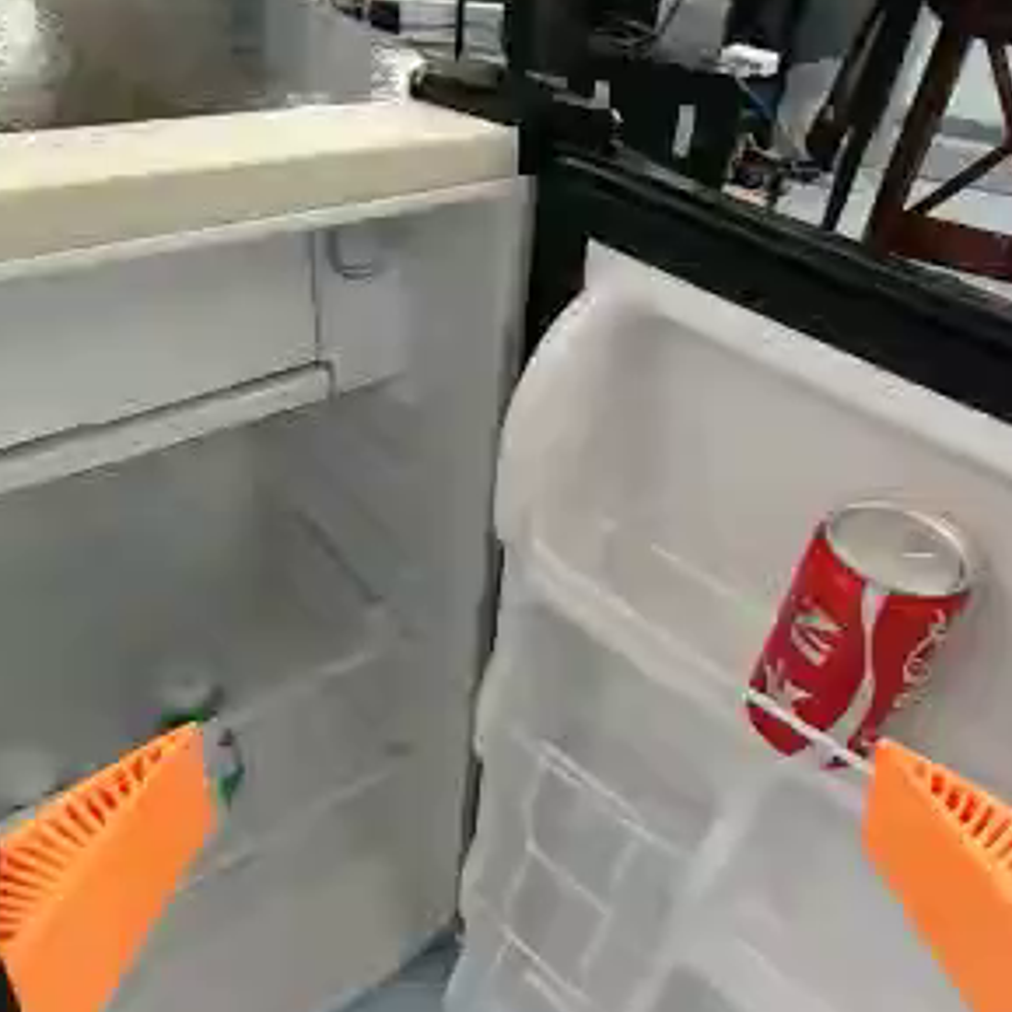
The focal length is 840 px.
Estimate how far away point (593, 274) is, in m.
0.367
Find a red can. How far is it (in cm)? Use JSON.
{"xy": [880, 590], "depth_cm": 28.2}
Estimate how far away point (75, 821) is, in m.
0.145
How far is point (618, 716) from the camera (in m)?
0.424
